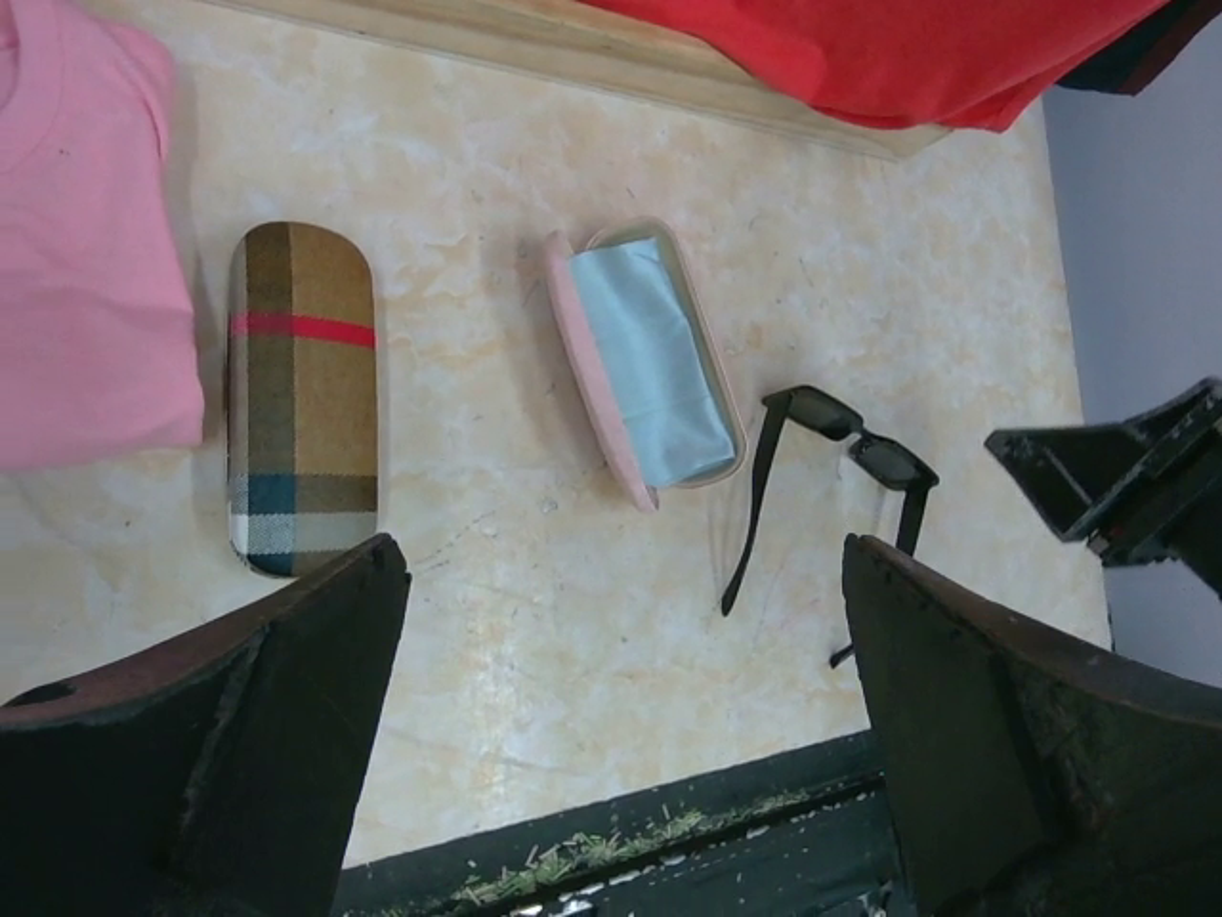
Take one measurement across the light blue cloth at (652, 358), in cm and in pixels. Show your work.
Real size ≈ 13.9 cm
Endpoints: (614, 248), (694, 477)
Apparent size = √((694 - 614)² + (477 - 248)²) = 243 px
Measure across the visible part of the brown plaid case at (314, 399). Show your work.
Real size ≈ 5.9 cm
Endpoints: (230, 399), (375, 399)
Apparent size = 375 - 230 = 145 px
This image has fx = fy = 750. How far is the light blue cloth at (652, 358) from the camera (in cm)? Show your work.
Distance from the camera = focal length · real size / apparent size = 750 · 13.9 / 243 = 42.9 cm
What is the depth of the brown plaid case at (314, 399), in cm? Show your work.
Distance from the camera = focal length · real size / apparent size = 750 · 5.9 / 145 = 30.5 cm
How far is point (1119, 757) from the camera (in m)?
0.07
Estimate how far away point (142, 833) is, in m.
0.07
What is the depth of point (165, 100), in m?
0.31
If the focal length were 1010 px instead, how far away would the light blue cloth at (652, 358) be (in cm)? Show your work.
Distance from the camera = focal length · real size / apparent size = 1010 · 13.9 / 243 = 57.8 cm
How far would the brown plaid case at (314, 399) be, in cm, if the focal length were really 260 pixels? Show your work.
Distance from the camera = focal length · real size / apparent size = 260 · 5.9 / 145 = 10.6 cm
